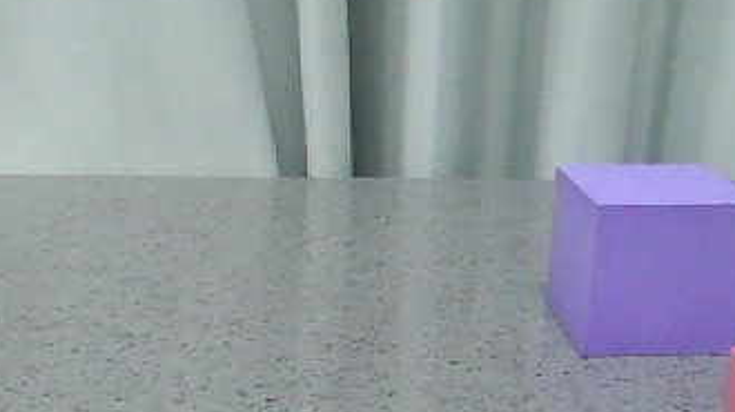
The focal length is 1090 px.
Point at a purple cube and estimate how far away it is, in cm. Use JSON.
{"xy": [653, 241], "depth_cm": 39.4}
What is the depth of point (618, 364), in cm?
40.3
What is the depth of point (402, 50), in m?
0.656
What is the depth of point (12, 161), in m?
0.649
